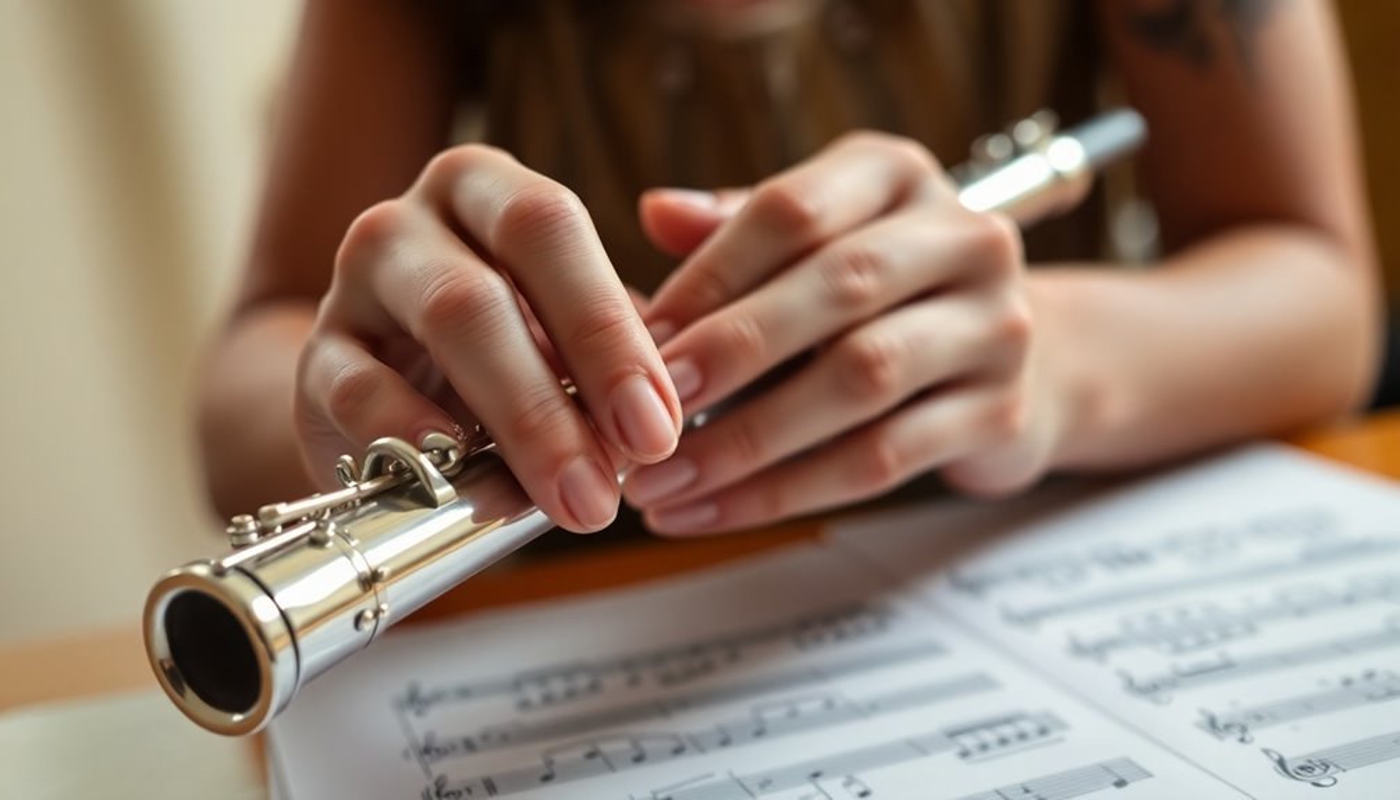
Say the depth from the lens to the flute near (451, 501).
About 621 millimeters.
